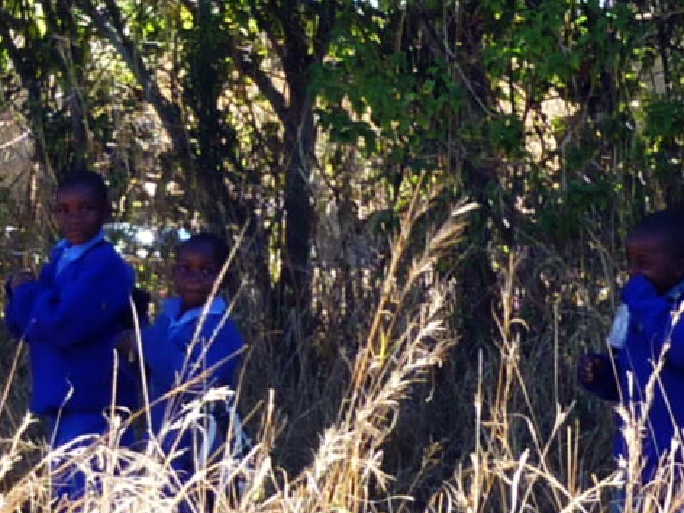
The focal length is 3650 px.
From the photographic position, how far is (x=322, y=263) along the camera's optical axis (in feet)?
47.9

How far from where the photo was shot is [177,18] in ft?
49.8

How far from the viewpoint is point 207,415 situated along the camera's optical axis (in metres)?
8.22

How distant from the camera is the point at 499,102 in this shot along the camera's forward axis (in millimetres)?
13641

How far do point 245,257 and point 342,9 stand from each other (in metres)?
1.61

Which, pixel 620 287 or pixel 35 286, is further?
pixel 620 287

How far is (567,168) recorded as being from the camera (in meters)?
13.3

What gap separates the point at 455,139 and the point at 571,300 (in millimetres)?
738

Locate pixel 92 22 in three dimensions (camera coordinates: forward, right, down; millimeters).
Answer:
(15414, -1056, -988)

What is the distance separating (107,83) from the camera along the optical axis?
608 inches

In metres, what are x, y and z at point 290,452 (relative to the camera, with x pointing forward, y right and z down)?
(13.34, -0.19, 0.72)

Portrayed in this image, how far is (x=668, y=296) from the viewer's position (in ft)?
32.2

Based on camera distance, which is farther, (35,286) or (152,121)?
(152,121)

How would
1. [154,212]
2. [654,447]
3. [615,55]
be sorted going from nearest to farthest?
[654,447]
[615,55]
[154,212]

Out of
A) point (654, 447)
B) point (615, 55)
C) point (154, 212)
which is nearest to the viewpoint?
point (654, 447)

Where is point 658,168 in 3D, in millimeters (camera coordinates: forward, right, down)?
(12887, 1113, -308)

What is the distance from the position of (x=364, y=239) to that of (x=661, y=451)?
15.7ft

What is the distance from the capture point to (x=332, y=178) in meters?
14.7

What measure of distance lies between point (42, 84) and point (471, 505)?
8821 mm

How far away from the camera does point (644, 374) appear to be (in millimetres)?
9804

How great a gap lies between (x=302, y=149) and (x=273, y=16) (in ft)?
1.88

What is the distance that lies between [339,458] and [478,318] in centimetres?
681

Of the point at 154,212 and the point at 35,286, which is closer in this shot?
the point at 35,286
